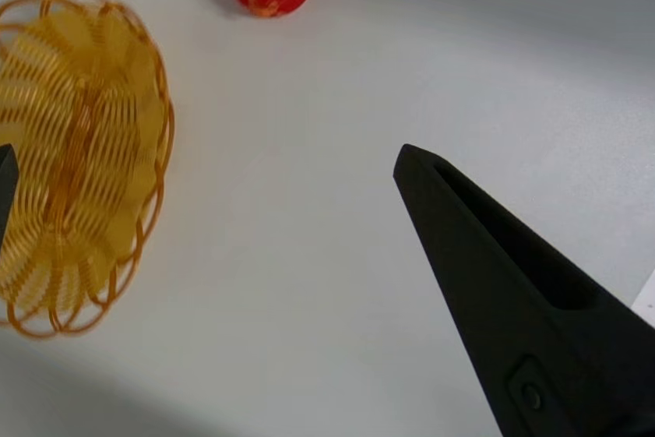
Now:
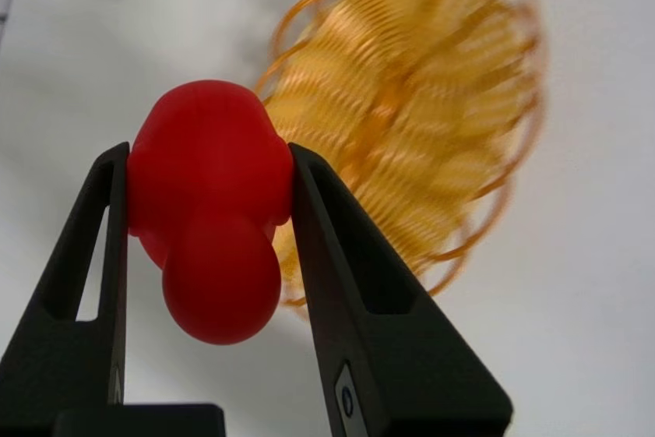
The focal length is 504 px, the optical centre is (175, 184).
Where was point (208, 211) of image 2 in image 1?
moved
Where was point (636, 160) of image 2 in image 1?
[279, 158]
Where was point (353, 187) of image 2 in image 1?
[67, 206]
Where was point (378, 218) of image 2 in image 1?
[90, 232]
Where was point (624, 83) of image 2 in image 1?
[261, 96]
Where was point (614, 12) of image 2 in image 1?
[244, 39]
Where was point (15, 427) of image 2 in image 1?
on the gripper
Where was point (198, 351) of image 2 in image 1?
out of view
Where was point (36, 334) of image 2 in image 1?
on the gripper
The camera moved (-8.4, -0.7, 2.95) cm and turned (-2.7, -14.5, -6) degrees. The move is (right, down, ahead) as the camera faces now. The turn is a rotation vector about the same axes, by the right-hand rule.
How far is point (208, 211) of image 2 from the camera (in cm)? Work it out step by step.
In image 1: it moved, so can't triangulate
Estimated depth ≈ 10.1 cm
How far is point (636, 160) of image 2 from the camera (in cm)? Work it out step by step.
In image 1: (279, 158)
Lens distortion: too large to triangulate
Estimated depth ≈ 23.2 cm
